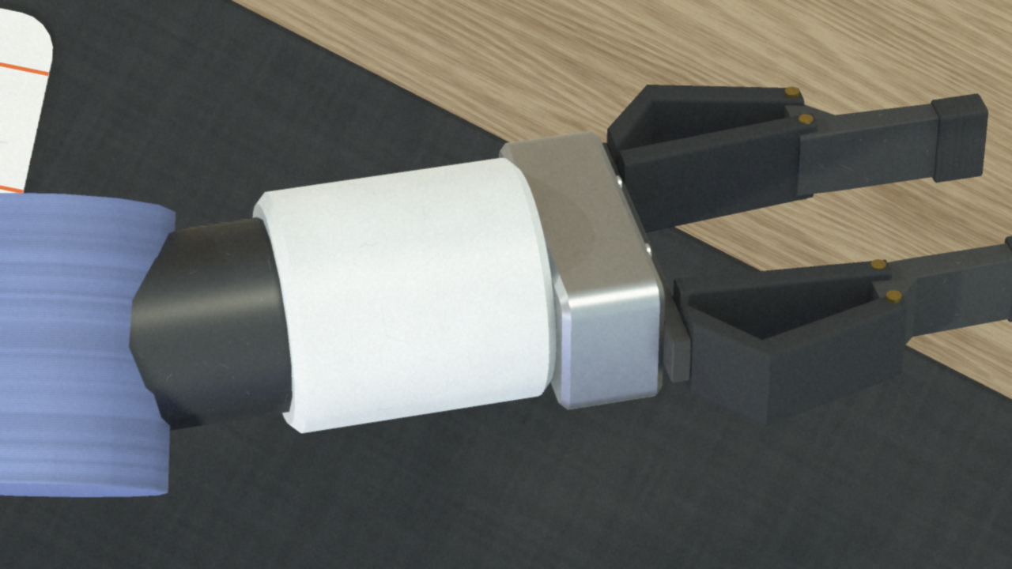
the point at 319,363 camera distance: 1.14 m.
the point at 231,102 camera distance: 1.40 m.
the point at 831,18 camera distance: 2.23 m.
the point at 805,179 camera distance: 1.23 m.
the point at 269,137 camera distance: 1.40 m.
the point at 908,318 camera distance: 1.17 m.
